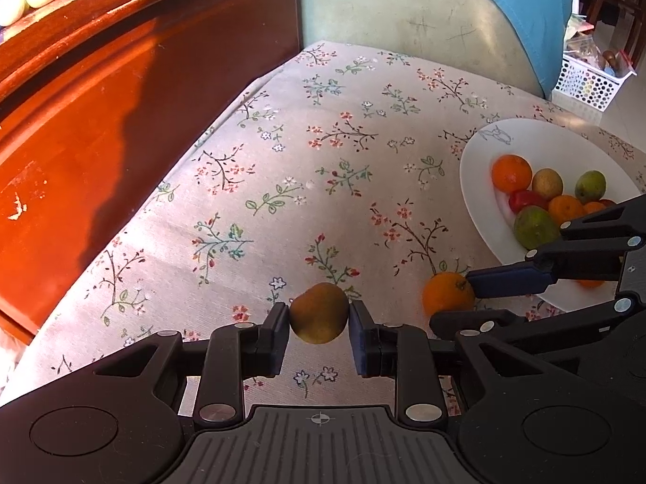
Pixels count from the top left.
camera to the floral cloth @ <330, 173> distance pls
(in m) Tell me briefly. The depth of the floral cloth @ <330, 173> is 0.272 metres.
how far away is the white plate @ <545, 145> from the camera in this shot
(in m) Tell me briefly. The white plate @ <545, 145> appears at a camera distance of 0.276 metres.
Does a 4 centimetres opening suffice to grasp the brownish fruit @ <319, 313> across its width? yes
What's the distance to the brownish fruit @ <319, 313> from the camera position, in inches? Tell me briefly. From the viewpoint of this photo, the brownish fruit @ <319, 313> is 5.5 inches away.
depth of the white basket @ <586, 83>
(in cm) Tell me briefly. The distance between the lens and the white basket @ <586, 83> is 89.4 centimetres.
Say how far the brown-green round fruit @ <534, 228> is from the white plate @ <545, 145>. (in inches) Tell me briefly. The distance of the brown-green round fruit @ <534, 228> from the white plate @ <545, 145> is about 5.0 inches.
